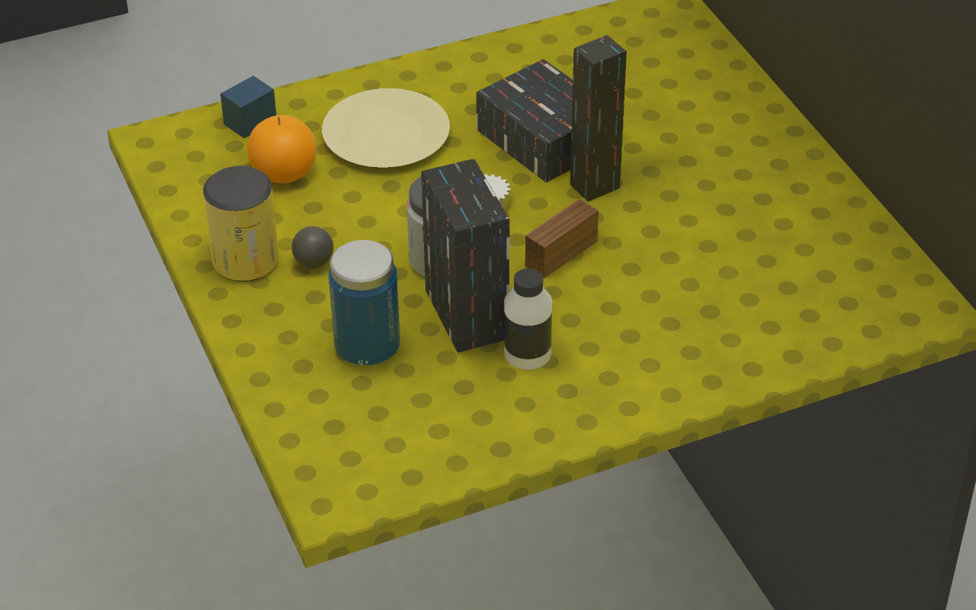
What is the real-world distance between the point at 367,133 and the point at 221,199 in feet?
0.996

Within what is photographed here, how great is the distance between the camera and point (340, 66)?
395.0 centimetres

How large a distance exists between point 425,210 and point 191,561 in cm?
110.0

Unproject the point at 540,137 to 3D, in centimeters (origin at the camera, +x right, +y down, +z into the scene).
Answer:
(6.1, -19.2, 232.6)

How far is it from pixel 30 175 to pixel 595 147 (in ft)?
5.648

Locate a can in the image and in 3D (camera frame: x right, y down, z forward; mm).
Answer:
(241, 223), at (-264, -88, 2174)

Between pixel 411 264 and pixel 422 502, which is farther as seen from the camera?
pixel 411 264

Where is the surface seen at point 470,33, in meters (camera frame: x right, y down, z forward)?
(-0.036, -0.539, 4.029)

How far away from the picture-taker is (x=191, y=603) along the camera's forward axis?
2.984m

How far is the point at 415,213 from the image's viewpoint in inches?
86.12

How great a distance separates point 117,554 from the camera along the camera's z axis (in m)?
3.053

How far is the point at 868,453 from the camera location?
253.7 centimetres

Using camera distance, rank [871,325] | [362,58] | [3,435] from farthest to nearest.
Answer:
[362,58], [3,435], [871,325]

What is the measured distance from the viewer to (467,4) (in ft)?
13.458

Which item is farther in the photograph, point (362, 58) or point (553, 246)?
point (362, 58)

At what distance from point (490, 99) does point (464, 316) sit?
0.364 m

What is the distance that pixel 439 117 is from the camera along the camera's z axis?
2.429 m

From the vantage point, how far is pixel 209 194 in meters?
2.174

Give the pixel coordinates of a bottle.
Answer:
[528,321]
